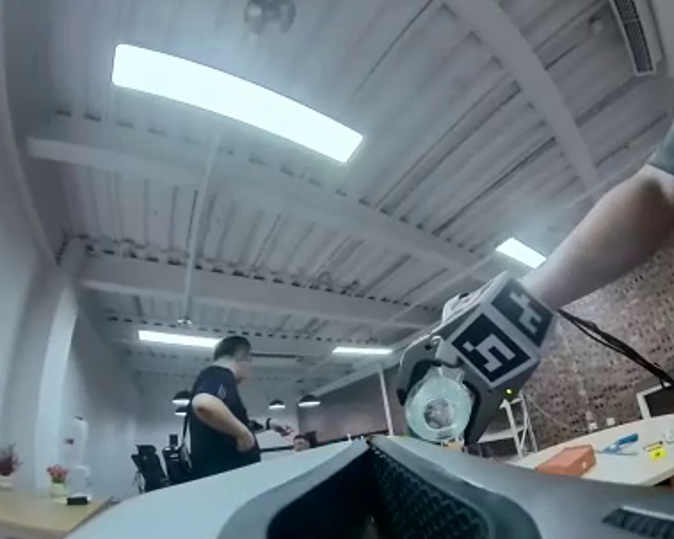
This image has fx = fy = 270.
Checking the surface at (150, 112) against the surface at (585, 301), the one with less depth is the surface at (150, 112).
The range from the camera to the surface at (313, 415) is 14.8ft.
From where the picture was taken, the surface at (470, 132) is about 6.0ft away.
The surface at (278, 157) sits 6.4ft from the camera.
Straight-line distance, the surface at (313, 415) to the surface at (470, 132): 15.9ft.
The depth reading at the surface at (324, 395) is 15.5ft.
